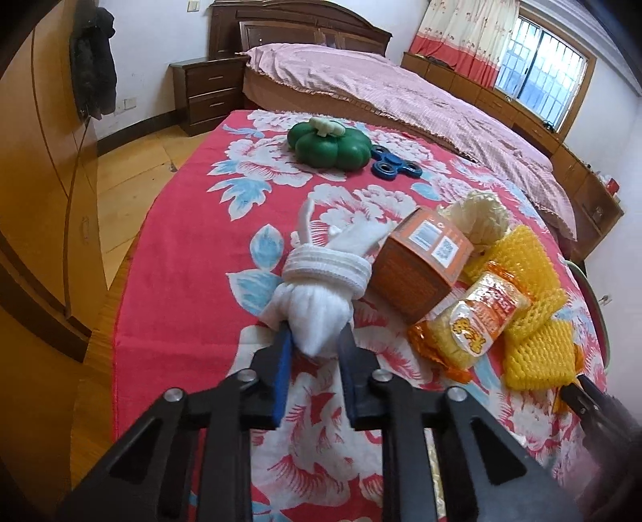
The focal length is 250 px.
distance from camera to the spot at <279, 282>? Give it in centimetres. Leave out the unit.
15.2

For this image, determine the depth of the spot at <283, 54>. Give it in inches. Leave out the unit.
43.6

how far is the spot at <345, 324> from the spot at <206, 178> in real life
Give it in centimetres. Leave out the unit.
18.2

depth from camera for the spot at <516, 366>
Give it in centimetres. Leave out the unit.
12.3

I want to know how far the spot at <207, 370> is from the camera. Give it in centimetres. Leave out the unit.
11.2

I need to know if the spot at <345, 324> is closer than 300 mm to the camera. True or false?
True

